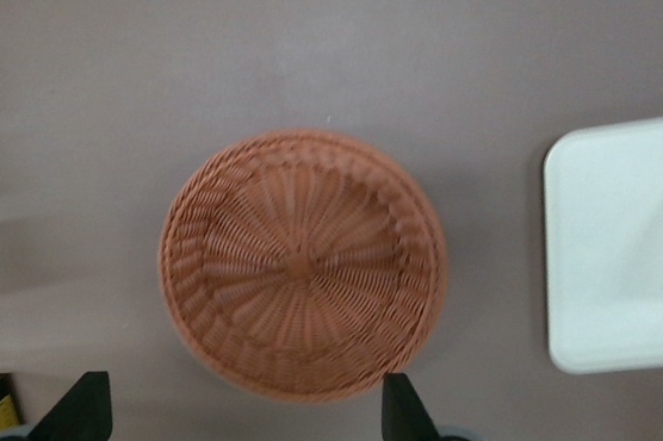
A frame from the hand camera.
the basket width estimate: 28.9 cm
the basket z distance from camera: 51.4 cm
